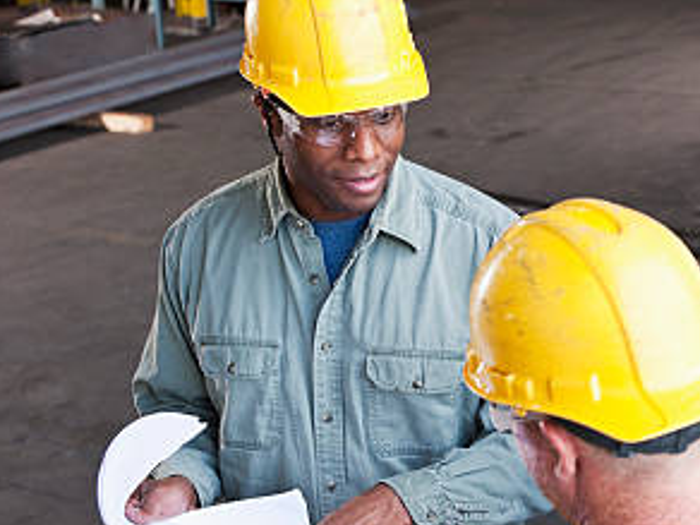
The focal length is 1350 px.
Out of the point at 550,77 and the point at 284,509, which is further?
the point at 550,77

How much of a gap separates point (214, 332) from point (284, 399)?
181 mm

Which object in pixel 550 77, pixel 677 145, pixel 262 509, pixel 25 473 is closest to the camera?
pixel 262 509

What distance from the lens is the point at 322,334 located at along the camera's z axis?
241 cm

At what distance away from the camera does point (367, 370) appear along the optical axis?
94.2 inches

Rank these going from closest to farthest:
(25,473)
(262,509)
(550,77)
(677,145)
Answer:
1. (262,509)
2. (25,473)
3. (677,145)
4. (550,77)

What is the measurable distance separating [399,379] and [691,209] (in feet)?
18.4

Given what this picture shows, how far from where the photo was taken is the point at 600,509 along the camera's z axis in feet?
4.78

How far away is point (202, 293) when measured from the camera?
8.22ft

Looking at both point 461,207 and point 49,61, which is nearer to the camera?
point 461,207

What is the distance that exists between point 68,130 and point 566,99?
382 cm

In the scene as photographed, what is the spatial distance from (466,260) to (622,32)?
10.7 metres

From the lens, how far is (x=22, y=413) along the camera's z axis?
580cm

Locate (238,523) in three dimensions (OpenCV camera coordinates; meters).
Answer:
(-0.18, 0.42, 2.16)

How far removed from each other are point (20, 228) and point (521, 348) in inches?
279

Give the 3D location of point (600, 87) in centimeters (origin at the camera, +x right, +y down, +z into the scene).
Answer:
(198, -139, 1065)

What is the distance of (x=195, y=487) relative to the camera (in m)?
2.44

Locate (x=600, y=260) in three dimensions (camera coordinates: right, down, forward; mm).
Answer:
(279, -3, 1491)

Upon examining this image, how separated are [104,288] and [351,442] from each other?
4.90 meters

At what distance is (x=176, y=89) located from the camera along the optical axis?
11569mm

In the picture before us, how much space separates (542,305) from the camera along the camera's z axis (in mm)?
1516

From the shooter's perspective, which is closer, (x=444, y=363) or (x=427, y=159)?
(x=444, y=363)

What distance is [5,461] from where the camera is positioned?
213 inches
